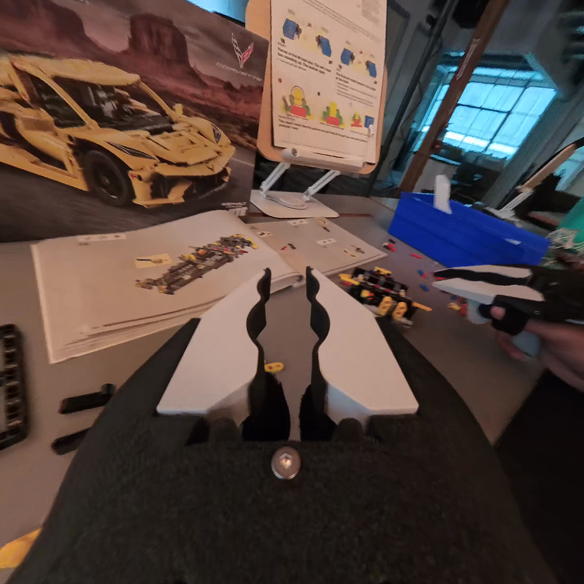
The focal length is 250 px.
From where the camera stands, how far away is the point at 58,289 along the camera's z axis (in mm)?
248

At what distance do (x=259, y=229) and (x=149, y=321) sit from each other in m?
0.28

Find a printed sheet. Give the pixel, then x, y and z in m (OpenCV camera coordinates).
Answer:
(322,94), at (0.059, -0.380, 0.472)

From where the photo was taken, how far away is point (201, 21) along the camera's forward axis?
0.28 m

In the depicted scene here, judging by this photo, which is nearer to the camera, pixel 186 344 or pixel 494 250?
pixel 186 344

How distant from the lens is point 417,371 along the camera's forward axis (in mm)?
73

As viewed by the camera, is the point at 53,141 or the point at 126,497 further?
the point at 53,141

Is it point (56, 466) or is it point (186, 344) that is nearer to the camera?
point (186, 344)

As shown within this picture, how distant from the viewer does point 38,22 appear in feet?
0.71

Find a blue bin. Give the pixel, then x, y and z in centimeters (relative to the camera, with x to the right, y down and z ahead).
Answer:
(457, 233), at (34.9, -12.3, 51.6)

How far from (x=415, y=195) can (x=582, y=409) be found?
0.53 meters

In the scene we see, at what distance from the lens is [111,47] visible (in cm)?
25.0

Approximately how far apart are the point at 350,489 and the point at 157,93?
0.41 meters

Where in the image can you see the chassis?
(379,294)

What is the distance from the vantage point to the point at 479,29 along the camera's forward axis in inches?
124.40

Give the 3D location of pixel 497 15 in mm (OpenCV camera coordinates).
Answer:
(2560, -3443, 3053)

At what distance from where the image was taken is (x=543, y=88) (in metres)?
4.66

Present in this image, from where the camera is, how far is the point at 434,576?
3.7 cm

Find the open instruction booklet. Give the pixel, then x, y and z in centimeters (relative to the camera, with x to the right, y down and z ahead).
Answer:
(158, 269), at (-16.8, -2.9, 30.8)

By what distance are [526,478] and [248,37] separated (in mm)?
547

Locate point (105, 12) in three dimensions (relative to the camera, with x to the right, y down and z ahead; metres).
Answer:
(-0.179, -0.269, 0.236)
